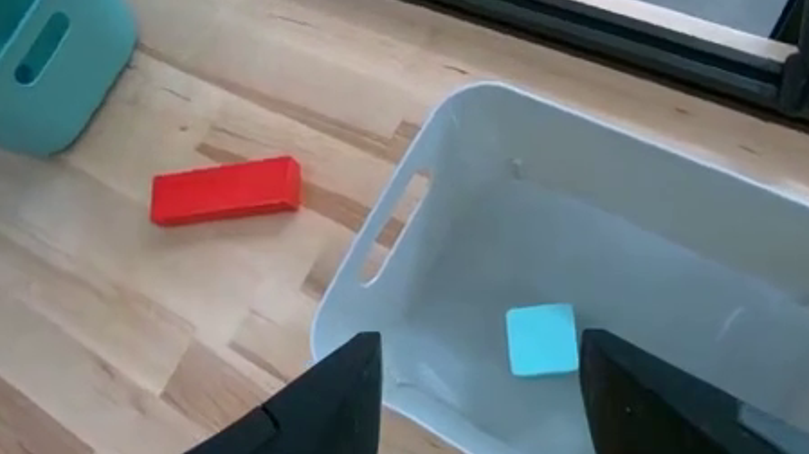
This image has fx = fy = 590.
Q: Tell me how much farther the gripper must advance to line up with the light teal block at pixel column 541, row 341. (in cm) Roughly is fine.
A: 13 centimeters.
Q: Looking at the gripper, is the light teal block at pixel column 541, row 341 off to its left or its right?
A: Right.
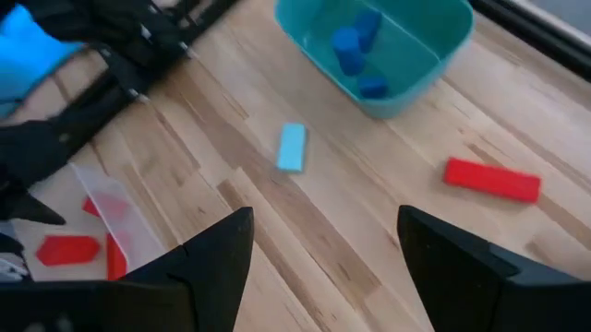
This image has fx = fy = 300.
Q: Tell me how much farther the gripper must advance to line up with the red bar. (in cm) Roughly is fine.
A: 20 centimeters.
Q: Looking at the gripper, is the red bar off to its left or its right?
A: Right.
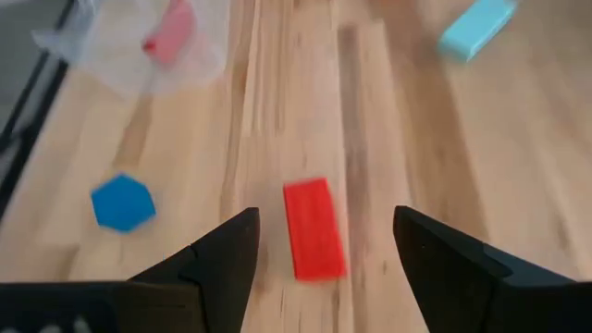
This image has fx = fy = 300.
Q: Tell me how much farther the gripper must advance to line up with the short red bar. (in cm) Roughly is fine.
A: 6 centimeters.
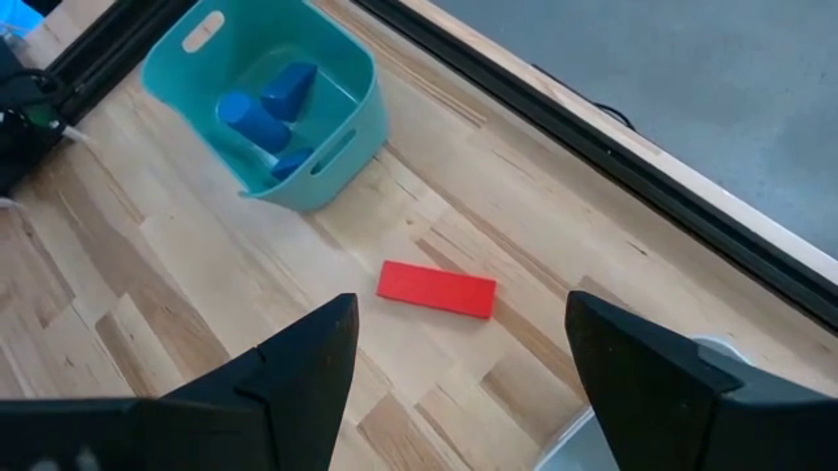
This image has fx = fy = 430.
Q: Tell me how much farther the gripper must advance to line up with the red bar. (in cm) Roughly is fine.
A: 20 centimeters.
